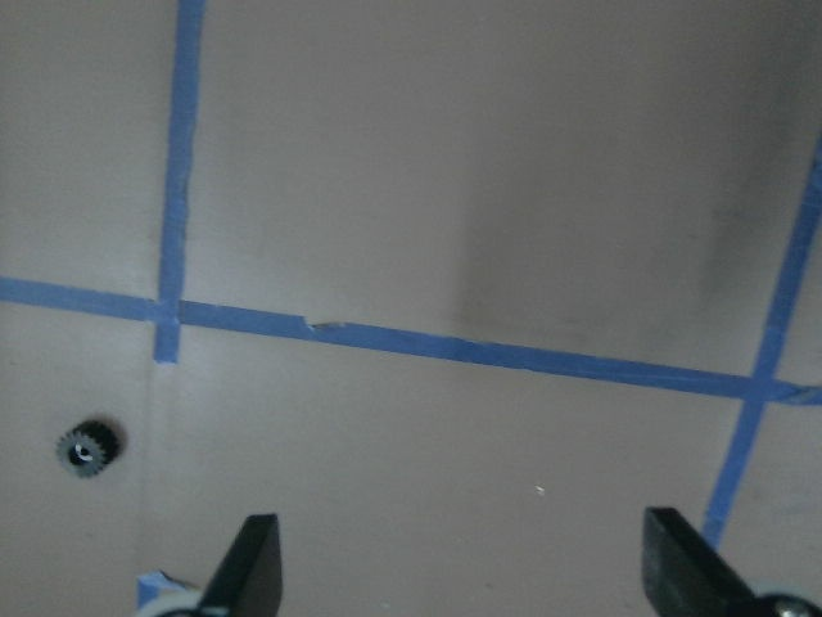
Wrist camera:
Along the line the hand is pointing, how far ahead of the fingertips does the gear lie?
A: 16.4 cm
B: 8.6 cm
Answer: B
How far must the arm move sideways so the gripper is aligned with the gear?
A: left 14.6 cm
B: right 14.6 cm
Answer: A
